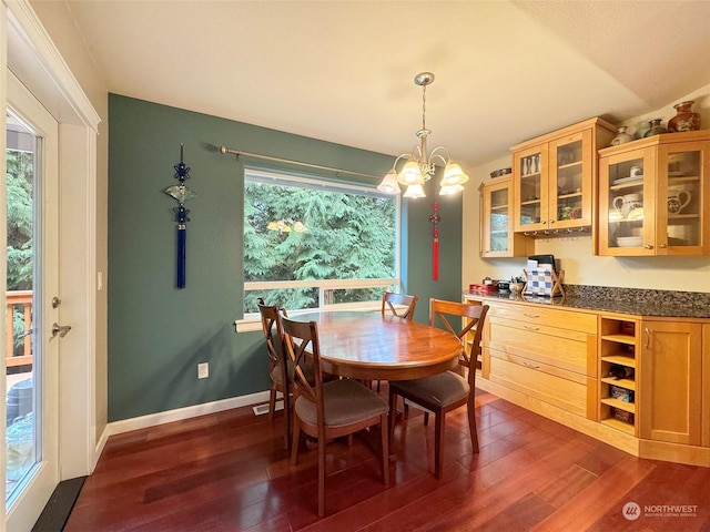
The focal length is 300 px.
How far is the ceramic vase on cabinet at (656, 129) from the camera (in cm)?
218.6
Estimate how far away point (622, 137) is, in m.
2.357
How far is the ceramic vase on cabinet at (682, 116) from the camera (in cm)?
210.4
